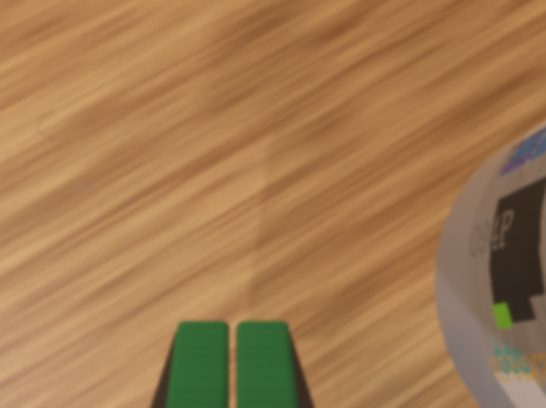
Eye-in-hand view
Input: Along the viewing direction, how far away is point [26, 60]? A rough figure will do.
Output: 15 centimeters.
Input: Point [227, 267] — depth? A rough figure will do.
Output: 15 centimeters.
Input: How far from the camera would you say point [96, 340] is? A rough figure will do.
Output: 15 centimeters.
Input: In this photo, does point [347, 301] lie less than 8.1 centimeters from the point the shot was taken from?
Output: Nope.
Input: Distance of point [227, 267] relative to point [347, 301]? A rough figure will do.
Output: 2 centimeters.
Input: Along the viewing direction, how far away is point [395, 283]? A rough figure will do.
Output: 16 centimeters.
